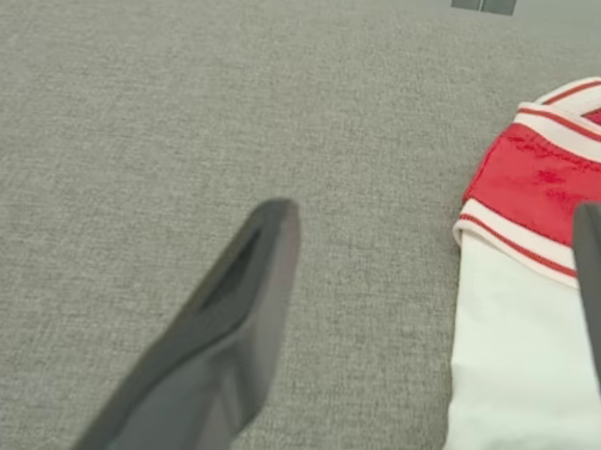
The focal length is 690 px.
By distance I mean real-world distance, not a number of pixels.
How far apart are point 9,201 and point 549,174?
20.2cm

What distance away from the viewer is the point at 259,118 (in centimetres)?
30.0

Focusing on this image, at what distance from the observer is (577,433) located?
178mm

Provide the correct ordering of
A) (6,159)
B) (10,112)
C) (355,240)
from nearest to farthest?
1. (355,240)
2. (6,159)
3. (10,112)

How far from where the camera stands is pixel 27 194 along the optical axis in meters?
0.26

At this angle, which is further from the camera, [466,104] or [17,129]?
[466,104]

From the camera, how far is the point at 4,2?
0.38 m

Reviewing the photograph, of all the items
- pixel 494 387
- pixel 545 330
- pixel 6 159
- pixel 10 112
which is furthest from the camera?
pixel 10 112

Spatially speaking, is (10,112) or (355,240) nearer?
(355,240)

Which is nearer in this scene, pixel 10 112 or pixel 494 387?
pixel 494 387

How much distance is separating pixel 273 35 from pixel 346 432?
0.767 ft

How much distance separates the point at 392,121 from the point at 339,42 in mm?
81

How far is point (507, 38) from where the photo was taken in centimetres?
39.6

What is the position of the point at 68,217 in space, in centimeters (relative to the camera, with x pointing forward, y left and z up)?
(24.9, 7.8, 0.3)

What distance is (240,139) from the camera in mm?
288

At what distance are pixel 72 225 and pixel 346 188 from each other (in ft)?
0.32

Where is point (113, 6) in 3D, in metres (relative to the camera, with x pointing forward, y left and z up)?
(0.382, 0.099, 0.119)

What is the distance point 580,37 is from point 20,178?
336mm

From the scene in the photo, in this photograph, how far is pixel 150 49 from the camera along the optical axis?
1.125 ft

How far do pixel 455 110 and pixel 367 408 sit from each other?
0.555 feet

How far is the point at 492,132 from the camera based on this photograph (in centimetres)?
30.4

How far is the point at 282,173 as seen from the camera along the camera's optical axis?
0.891 feet

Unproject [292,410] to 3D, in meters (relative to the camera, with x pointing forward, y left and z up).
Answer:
(0.198, 0.001, -0.052)
